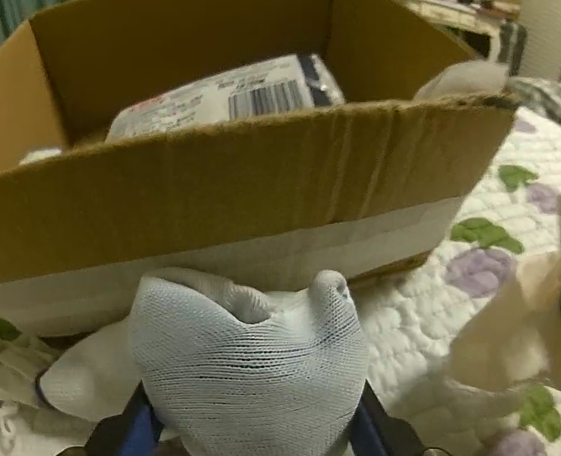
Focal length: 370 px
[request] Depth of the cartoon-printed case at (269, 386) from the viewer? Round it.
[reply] I can't answer that: there isn't a cartoon-printed case in the photo.
